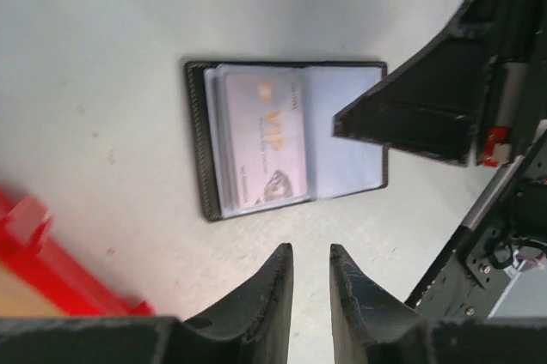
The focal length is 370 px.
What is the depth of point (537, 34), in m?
0.149
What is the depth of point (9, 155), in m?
0.194
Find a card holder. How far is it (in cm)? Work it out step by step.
Location: (335, 167)
Endpoints: (285, 62), (288, 205)
Span in the image = √((288 − 285)² + (205 − 62)²) = 143 px
Real span ≈ 10.0 cm
Distance from the camera = focal length × real span / span in the image = 370 × 10.0 / 143 = 25.9 cm
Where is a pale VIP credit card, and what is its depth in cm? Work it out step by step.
Location: (265, 129)
Endpoints: (261, 72), (274, 200)
Span in the image = √((274 − 261)² + (200 − 72)²) = 129 px
Real span ≈ 8.6 cm
Distance from the camera = focal length × real span / span in the image = 370 × 8.6 / 129 = 24.7 cm
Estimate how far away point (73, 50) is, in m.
0.198
